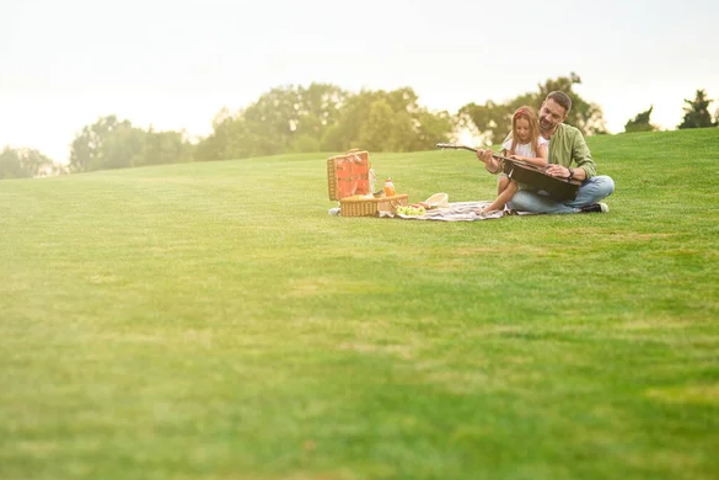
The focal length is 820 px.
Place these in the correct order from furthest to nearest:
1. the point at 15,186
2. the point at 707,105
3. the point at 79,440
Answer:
the point at 707,105
the point at 15,186
the point at 79,440

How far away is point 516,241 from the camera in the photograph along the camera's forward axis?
23.4ft

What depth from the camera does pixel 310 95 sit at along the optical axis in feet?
259

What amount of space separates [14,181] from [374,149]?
107ft

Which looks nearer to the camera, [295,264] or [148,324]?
[148,324]

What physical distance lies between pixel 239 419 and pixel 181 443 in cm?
26

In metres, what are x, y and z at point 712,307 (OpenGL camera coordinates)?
(1.96, -0.37, -4.55)

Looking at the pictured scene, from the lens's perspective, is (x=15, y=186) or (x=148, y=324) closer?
(x=148, y=324)

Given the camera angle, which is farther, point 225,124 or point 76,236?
point 225,124

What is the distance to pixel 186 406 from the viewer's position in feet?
9.67

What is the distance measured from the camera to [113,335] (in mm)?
3998

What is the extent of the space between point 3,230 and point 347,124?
52.0 meters

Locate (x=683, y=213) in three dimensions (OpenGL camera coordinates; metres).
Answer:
(3.57, 0.29, -9.03)

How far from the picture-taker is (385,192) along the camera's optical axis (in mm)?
10329

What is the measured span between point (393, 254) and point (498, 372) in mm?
3177

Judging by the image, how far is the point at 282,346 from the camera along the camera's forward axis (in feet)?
12.3

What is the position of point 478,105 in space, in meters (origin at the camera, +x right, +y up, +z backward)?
(7.83, 8.83, -53.91)

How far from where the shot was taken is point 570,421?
2.79 metres

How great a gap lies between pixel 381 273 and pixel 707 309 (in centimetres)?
207

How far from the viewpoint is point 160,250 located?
7.05 metres

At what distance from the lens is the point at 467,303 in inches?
183

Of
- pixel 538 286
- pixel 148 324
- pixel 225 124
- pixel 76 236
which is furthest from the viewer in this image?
pixel 225 124

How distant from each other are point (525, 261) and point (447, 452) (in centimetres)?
373
